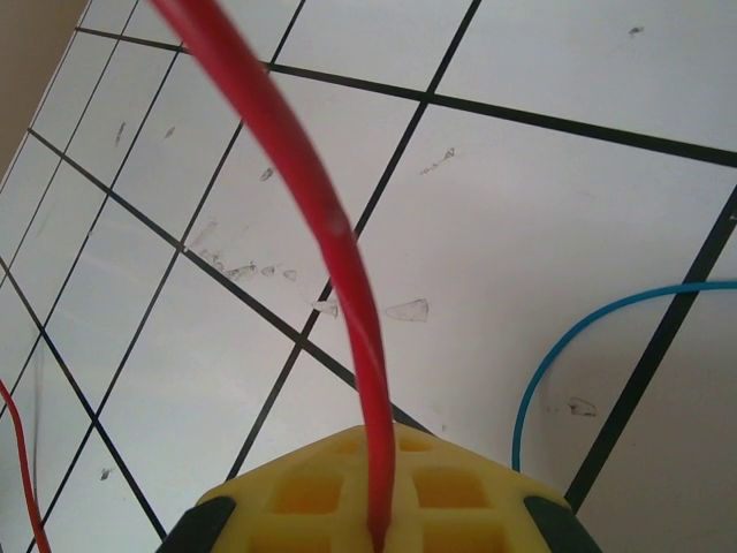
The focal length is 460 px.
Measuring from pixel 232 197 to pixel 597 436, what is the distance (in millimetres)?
177

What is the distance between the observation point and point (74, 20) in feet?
1.366

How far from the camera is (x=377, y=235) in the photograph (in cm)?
16.2

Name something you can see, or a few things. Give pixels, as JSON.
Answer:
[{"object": "red cable", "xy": [333, 242]}, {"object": "blue cable", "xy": [542, 370]}]

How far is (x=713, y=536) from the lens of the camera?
0.308ft

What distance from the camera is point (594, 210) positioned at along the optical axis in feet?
0.403

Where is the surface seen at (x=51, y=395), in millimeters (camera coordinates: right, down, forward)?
(-186, 67, 264)

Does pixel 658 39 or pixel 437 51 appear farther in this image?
pixel 437 51

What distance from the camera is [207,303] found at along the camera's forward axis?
0.205 metres

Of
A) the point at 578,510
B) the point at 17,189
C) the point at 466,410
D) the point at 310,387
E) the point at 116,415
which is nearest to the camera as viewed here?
the point at 578,510

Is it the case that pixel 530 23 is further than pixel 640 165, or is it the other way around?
pixel 530 23

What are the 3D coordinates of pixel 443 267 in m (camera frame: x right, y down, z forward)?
(0.024, -0.004, 0.144)

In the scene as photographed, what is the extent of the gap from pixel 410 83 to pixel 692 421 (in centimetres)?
13.9

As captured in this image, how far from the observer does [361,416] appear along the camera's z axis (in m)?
0.147

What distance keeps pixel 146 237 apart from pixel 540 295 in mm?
211

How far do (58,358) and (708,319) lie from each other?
0.316m

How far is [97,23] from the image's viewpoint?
37.7 cm

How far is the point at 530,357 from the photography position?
0.123m
